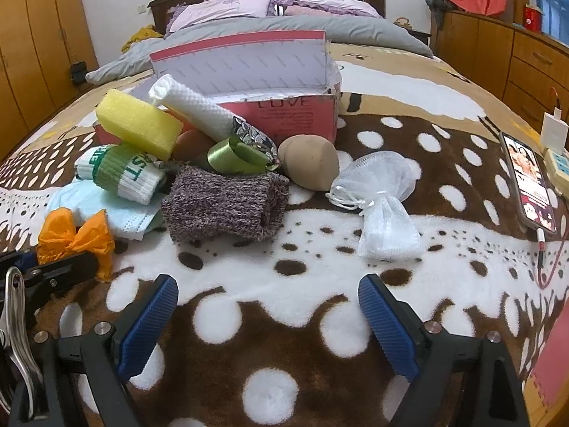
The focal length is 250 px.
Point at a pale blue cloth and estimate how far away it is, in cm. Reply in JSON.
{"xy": [129, 219], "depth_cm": 15.5}
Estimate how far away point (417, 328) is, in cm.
6.6
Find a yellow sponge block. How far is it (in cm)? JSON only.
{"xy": [132, 120], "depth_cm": 14.2}
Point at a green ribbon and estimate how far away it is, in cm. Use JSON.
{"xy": [229, 157], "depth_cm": 15.2}
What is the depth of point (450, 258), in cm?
12.8
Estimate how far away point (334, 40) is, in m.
0.789
